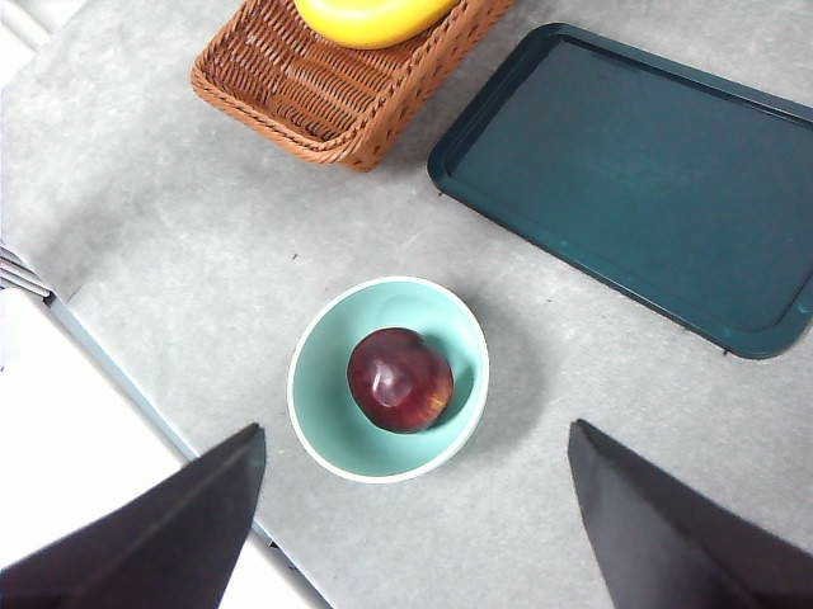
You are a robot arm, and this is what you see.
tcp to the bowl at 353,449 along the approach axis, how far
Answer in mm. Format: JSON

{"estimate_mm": 179}

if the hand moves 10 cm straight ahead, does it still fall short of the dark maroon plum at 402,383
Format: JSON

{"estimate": true}

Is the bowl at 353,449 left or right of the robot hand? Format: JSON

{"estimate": "left"}

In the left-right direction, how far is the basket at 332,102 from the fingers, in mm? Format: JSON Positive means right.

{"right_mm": -71}

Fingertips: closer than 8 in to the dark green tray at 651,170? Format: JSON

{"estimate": false}

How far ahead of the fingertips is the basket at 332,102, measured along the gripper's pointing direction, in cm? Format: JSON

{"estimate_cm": 40.8}

